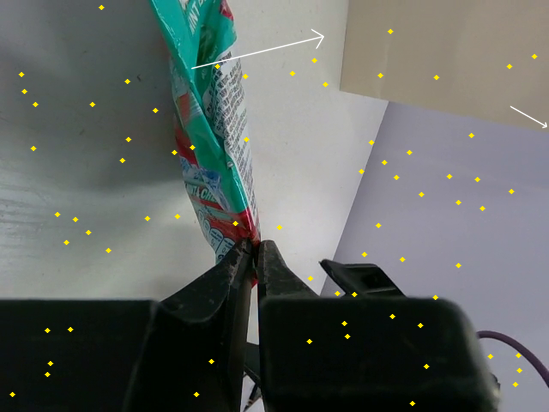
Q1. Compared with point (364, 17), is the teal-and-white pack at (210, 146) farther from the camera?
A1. No.

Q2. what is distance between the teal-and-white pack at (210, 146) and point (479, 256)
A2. 87.4 cm.

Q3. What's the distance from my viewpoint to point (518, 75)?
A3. 36.5 cm.

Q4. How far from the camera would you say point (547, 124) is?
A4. 38.1 cm.

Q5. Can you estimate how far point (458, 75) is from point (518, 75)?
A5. 5.8 cm.

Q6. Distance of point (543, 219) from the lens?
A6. 77.1 cm.

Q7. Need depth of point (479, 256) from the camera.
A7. 81.1 cm.

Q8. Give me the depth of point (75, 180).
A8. 16.8 cm.

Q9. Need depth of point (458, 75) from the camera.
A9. 39.4 cm.

